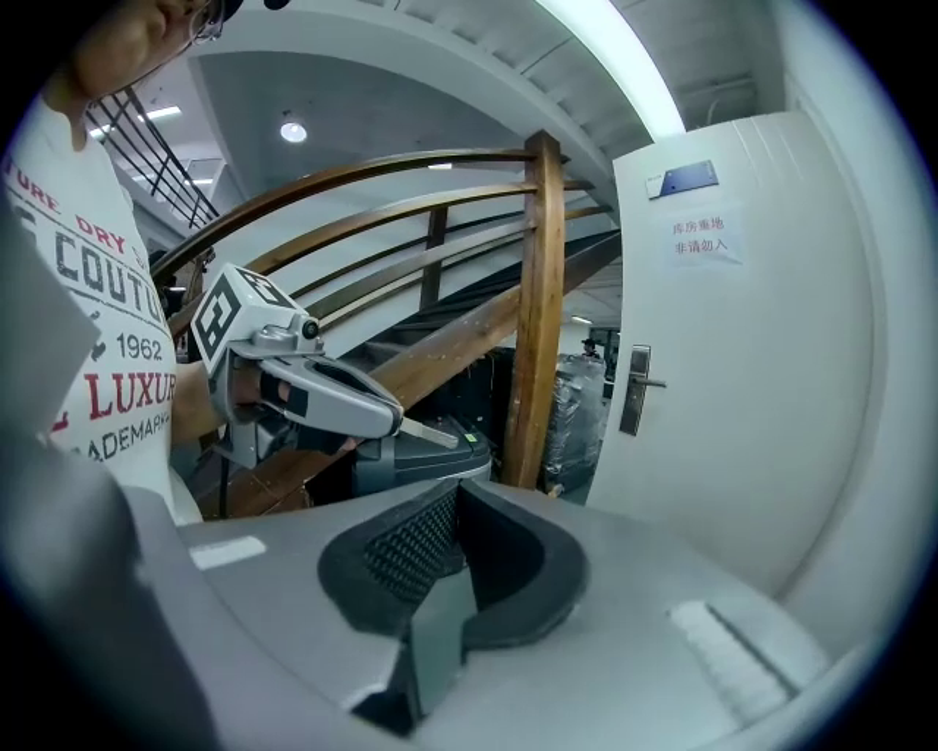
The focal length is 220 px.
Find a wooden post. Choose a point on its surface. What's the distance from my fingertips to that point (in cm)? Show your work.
Where the fingertips would meet: pixel (454, 477), depth ≈ 10.7 cm
Wooden post: pixel (540, 308), depth ≈ 99.0 cm
Ahead = object depth - fingertip depth = 99.0 - 10.7 = 88.3 cm
Right of the fingertips ≈ 34.5 cm
Down from the fingertips ≈ -35.4 cm
Distance = √(ahead² + right² + down²) = √(88.3² + 34.5² + (-35.4)²) = 101.2 cm
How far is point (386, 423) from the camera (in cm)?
14.7
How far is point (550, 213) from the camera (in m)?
0.936
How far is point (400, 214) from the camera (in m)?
0.631
